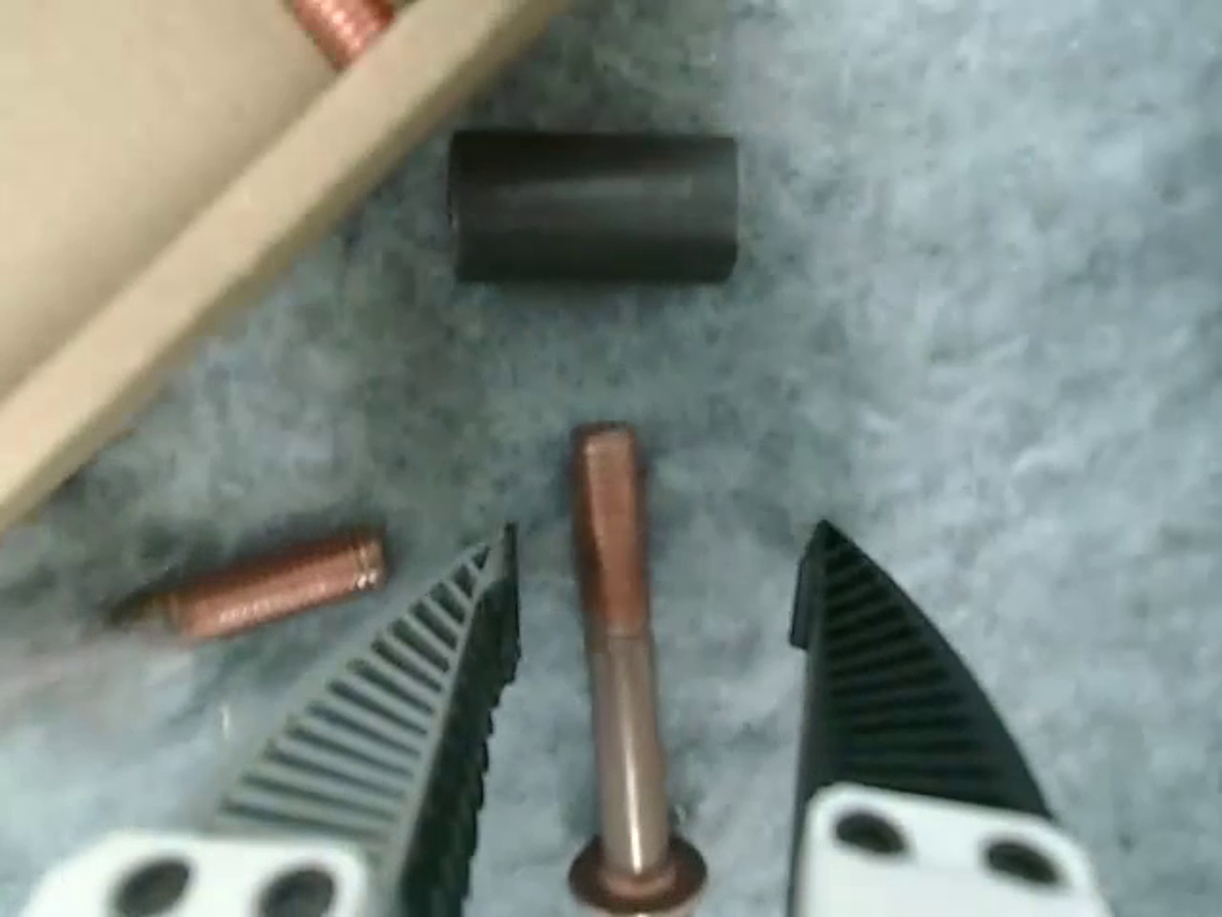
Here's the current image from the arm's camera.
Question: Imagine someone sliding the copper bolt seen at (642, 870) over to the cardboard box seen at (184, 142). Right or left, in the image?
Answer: left

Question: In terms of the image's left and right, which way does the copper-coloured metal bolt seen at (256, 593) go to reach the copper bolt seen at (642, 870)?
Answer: right

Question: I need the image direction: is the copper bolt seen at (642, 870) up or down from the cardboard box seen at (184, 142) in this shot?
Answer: down

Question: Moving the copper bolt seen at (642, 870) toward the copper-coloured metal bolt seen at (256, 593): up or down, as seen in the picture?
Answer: up

